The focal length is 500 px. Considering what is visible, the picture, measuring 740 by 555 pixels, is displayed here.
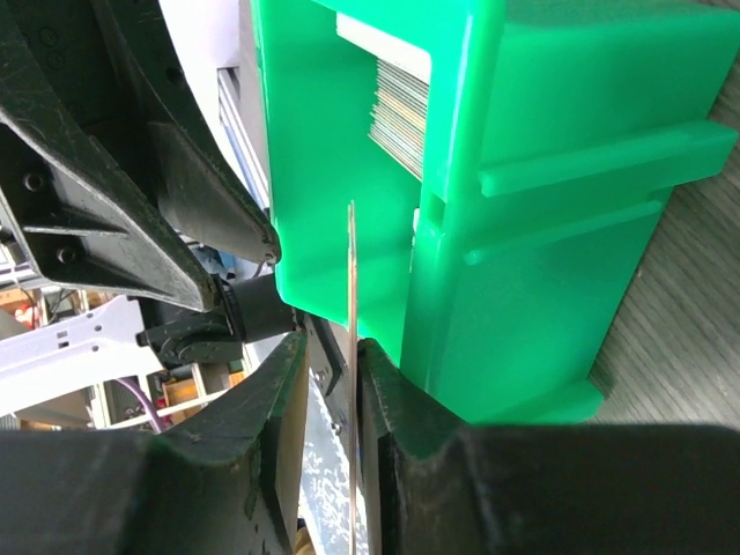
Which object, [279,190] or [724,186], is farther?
[279,190]

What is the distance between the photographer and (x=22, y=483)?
0.100ft

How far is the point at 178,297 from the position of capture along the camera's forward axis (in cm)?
16.4

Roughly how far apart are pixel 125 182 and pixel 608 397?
0.17 meters

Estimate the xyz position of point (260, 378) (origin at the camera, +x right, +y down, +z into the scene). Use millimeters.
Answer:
(-23, 21, 103)

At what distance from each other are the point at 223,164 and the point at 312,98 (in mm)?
40

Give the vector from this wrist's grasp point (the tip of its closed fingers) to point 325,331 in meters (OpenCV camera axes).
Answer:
(-0.030, 0.030, 0.318)

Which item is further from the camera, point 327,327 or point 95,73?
point 327,327

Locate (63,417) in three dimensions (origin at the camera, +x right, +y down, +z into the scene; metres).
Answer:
(-0.548, 0.251, 0.852)

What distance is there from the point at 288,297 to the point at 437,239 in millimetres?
145

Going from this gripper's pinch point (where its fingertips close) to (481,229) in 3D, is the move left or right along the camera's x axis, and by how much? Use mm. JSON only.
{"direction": "right", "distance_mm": 32}

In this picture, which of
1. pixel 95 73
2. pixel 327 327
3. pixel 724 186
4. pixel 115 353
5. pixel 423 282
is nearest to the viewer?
pixel 423 282

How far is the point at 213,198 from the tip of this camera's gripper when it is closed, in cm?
7.5

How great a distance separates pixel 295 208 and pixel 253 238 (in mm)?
30

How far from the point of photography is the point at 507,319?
119 millimetres

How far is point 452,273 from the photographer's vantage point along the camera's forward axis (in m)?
0.10

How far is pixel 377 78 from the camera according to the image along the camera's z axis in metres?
0.18

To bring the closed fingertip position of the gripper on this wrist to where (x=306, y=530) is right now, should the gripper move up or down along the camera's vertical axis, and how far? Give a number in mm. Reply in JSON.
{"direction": "down", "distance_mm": 468}

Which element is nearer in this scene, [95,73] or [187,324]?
[95,73]

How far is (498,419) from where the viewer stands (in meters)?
0.15

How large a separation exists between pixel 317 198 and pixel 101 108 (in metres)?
0.09

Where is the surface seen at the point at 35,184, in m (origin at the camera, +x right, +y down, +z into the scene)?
(-0.119, -0.033, 0.170)

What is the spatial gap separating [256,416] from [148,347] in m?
0.37

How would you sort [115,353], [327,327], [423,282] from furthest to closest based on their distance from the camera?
[327,327] > [115,353] > [423,282]

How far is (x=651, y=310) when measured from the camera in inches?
5.81

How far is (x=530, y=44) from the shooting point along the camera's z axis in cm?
8.2

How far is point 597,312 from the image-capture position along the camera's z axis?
0.15 metres
